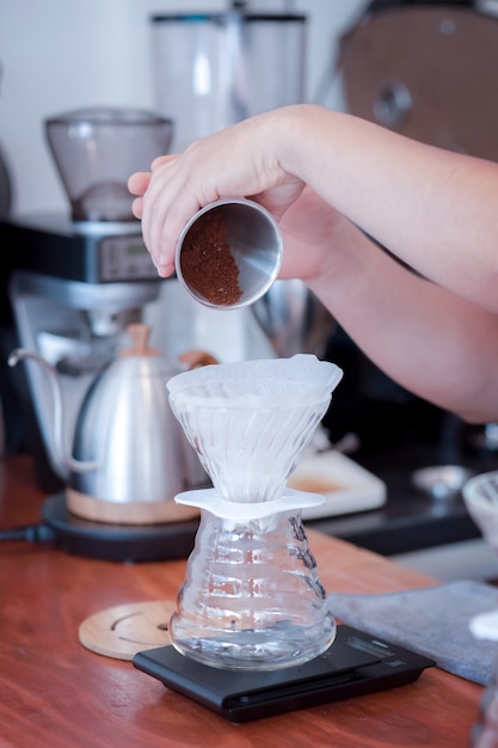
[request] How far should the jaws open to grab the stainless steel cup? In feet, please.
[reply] Somewhere near 0.2ft.
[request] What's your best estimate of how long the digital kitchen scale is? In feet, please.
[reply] around 0.6ft
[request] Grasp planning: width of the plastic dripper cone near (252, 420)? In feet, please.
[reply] Best guess: 0.3ft.
